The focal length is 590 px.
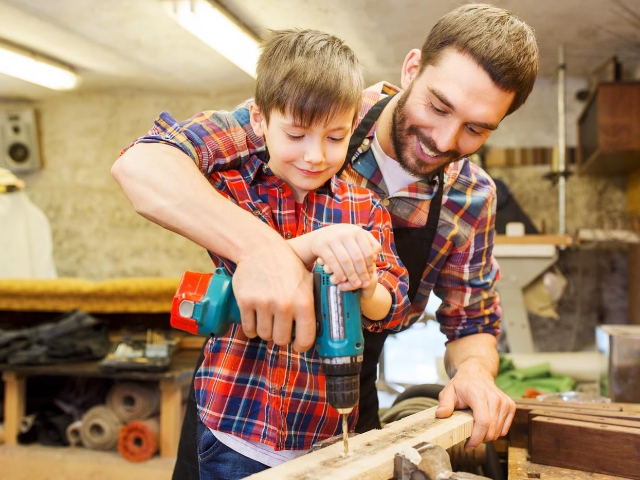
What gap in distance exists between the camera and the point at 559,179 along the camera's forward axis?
500 centimetres

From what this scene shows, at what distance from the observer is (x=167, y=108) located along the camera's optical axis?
725 cm

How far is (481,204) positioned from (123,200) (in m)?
6.62

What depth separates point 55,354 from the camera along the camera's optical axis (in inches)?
152

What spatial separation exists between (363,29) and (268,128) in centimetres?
406

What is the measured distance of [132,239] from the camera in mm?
7397

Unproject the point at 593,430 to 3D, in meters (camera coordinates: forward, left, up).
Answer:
(1.24, -0.58, -0.41)

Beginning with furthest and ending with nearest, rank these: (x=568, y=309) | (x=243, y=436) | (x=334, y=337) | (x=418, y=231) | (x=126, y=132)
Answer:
(x=126, y=132) > (x=568, y=309) > (x=418, y=231) > (x=243, y=436) > (x=334, y=337)

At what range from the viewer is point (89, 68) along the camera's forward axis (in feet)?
20.8

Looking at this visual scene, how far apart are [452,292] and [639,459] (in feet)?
1.87

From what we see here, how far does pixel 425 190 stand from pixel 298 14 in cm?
364

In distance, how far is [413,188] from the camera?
4.70 ft

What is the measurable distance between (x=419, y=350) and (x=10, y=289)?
4.18m

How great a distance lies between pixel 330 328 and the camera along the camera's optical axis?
94cm

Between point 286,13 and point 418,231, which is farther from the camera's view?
point 286,13

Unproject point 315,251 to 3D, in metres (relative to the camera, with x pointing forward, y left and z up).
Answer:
(0.96, 0.01, -0.02)

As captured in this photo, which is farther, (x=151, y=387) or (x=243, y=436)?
(x=151, y=387)

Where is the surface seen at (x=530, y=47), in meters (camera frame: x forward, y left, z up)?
(1.29, -0.47, 0.43)

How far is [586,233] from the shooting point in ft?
13.3

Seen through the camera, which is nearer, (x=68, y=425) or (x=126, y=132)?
(x=68, y=425)

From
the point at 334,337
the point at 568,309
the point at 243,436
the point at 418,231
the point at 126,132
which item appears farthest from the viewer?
the point at 126,132

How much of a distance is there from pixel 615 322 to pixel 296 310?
580 centimetres

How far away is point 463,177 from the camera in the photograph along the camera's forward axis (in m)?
1.51
